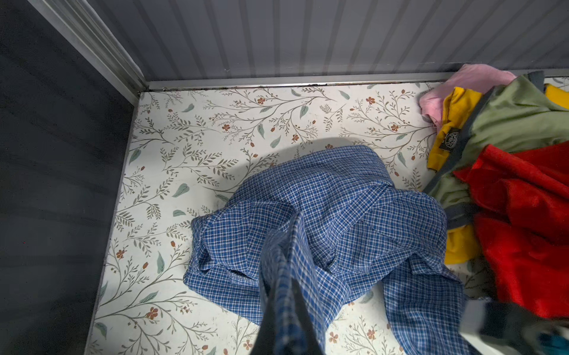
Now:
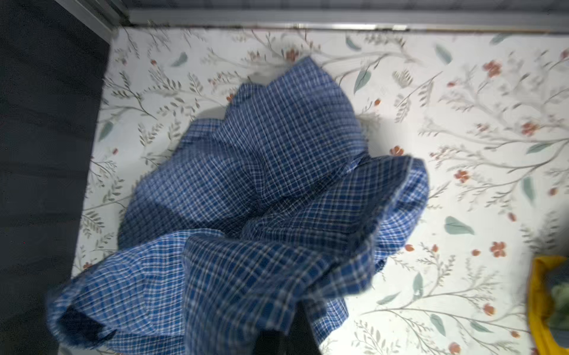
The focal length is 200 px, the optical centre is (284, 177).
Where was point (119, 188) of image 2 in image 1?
[146, 192]
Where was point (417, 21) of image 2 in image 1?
[329, 80]
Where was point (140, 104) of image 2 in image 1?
[161, 136]
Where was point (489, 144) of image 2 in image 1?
[377, 138]
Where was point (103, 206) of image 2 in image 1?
[133, 206]
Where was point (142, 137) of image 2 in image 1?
[163, 156]
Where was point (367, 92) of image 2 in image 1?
[307, 117]
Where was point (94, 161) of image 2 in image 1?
[126, 177]
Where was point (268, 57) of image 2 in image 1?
[246, 103]
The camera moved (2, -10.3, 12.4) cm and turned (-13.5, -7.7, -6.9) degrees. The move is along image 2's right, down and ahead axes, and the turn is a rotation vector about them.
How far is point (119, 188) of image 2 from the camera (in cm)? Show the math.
In image 1: (146, 192)
Lens distortion: small
Corrected for the turn = (146, 192) rotated by (13.5, 7.7, 6.9) degrees = (182, 131)
Shift in x = 182 - 119 = 63 px
Pixels from centre = 182 - 284 = -102 px
Depth = (focal length * move right - pixels from centre * move ahead) / shift = (200 * 2 - (-102) * 12.4) / 63 = (400 - (-1264.8)) / 63 = 1664.8 / 63 = 26.4 cm
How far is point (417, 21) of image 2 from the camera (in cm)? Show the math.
In image 1: (329, 80)
Lens distortion: small, but non-square pixels can throw off triangulation
Depth by eye ≈ 25.8 cm
